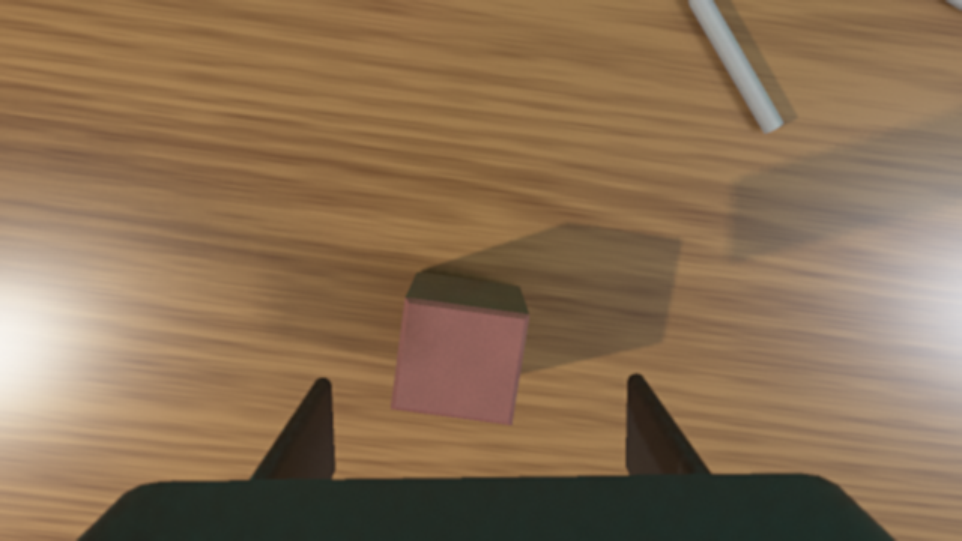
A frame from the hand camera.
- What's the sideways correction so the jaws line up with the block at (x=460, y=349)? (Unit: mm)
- Left: 5 mm
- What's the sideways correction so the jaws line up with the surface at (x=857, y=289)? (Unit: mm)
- Right: 129 mm
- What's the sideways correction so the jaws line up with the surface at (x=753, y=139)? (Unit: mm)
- Right: 91 mm
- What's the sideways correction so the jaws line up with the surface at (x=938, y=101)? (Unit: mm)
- Right: 151 mm
